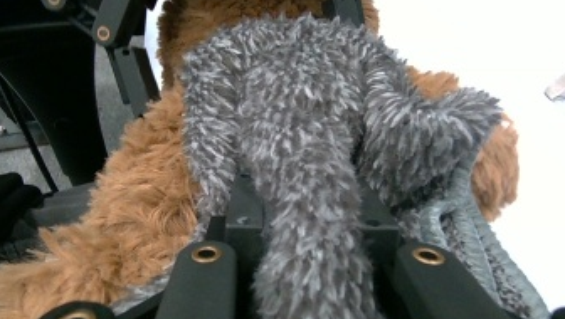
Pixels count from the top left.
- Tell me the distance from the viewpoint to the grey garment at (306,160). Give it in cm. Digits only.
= 8.0
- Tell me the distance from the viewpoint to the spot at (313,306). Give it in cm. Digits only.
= 6.2
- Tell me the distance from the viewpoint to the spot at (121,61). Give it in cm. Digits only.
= 14.9
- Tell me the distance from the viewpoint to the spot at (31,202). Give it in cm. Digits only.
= 31.7
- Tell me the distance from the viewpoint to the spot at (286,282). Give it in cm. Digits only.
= 6.5
